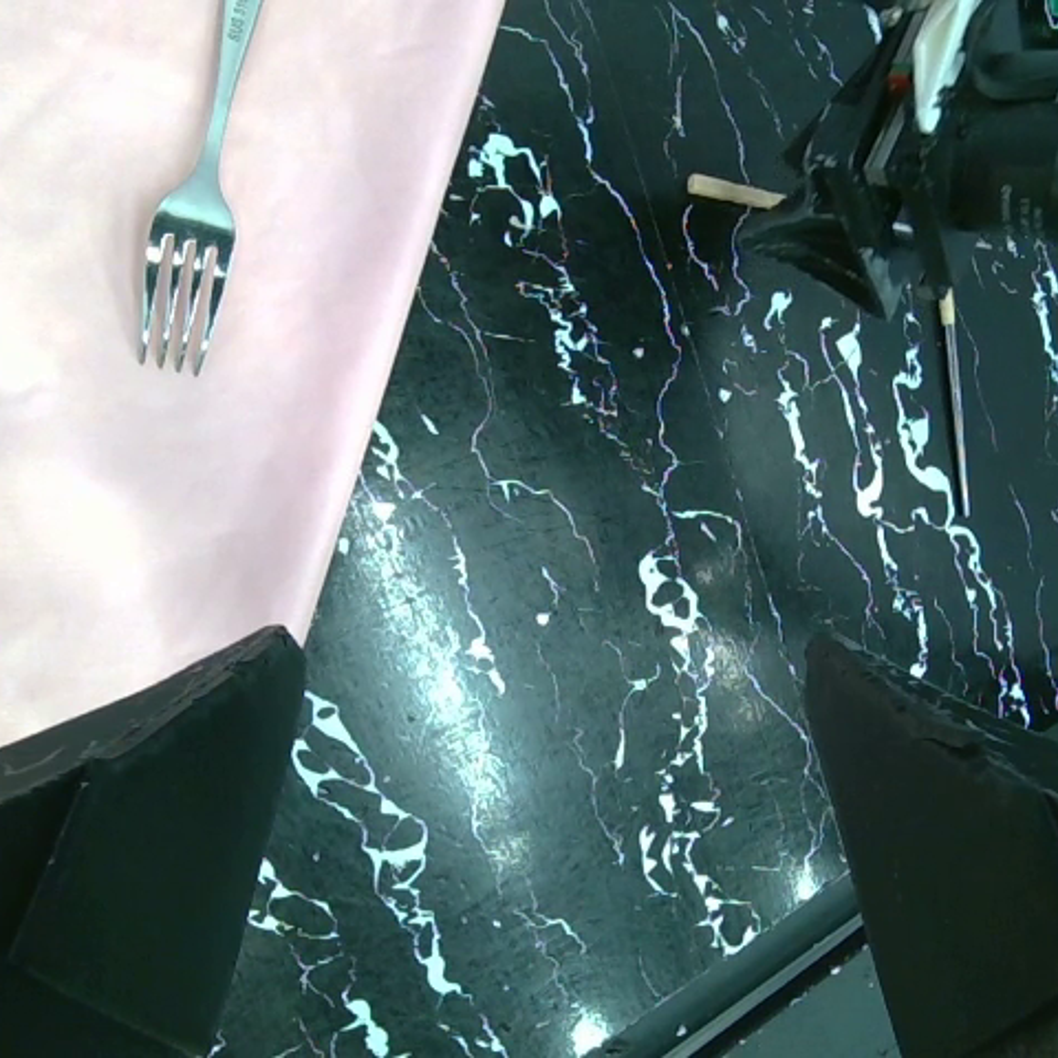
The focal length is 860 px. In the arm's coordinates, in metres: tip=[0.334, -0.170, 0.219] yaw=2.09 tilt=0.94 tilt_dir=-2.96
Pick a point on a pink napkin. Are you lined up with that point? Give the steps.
Pink napkin: pixel (84, 519)
Where the gripper would land if lowered straight down: (345, 583)
Gap right in the image ≈ -0.091 m
Gap up in the image ≈ 0.023 m
Image right, in the arm's axes = (cos(yaw), sin(yaw)) = (cos(2.09), sin(2.09)) = (-0.496, 0.868)
Image up, in the arm's axes = (-sin(yaw), cos(yaw)) = (-0.868, -0.496)
Move = gap right * image right + gap up * image up = -0.091 * (-0.496, 0.868) + 0.023 * (-0.868, -0.496) = (0.025, -0.090) m
Goal = tip + move = (0.334, -0.170) + (0.025, -0.090) = (0.359, -0.260) m
Length of the move = sqrt(0.025^2 + (-0.090)^2) = 0.093 m
Lined up (within 0.02 m)? 0.093 >= 0.02, so no
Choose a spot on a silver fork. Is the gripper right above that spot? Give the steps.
Silver fork: pixel (192, 230)
Where the gripper would land if lowered straight down: (345, 583)
Gap right in the image ≈ -0.058 m
Gap up in the image ≈ 0.125 m
Image right, in the arm's axes = (cos(yaw), sin(yaw)) = (cos(2.09), sin(2.09)) = (-0.496, 0.868)
Image up, in the arm's axes = (-sin(yaw), cos(yaw)) = (-0.868, -0.496)
Move = gap right * image right + gap up * image up = -0.058 * (-0.496, 0.868) + 0.125 * (-0.868, -0.496) = (-0.080, -0.112) m
Goal = tip + move = (0.334, -0.170) + (-0.080, -0.112) = (0.254, -0.282) m
Length of the move = sqrt((-0.080)^2 + (-0.112)^2) = 0.138 m
Lined up (within 0.02 m)? 0.138 >= 0.02, so no
